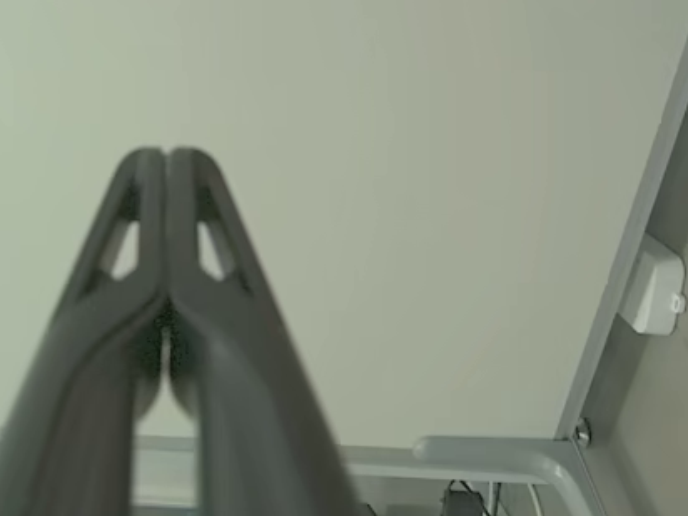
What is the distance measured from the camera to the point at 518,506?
1426 mm

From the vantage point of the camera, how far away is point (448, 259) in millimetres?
909

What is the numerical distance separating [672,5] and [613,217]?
0.228 metres

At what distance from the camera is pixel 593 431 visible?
3.865 feet

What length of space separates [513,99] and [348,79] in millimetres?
157

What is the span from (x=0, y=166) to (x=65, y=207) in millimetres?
79

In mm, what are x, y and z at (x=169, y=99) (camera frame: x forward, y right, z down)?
(747, -162, -147)

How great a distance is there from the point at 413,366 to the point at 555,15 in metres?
0.433

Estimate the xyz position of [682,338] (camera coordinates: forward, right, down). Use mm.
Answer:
(968, 349, 79)

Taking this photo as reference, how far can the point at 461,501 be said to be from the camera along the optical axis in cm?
152.3

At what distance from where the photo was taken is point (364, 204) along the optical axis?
85.1 centimetres

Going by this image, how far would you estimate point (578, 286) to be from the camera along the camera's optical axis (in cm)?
95.4

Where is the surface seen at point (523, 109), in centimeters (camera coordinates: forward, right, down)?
(80.8, 16.6, -14.2)

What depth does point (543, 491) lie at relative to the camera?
134.2 cm

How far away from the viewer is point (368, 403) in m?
1.028

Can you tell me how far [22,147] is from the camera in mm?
755
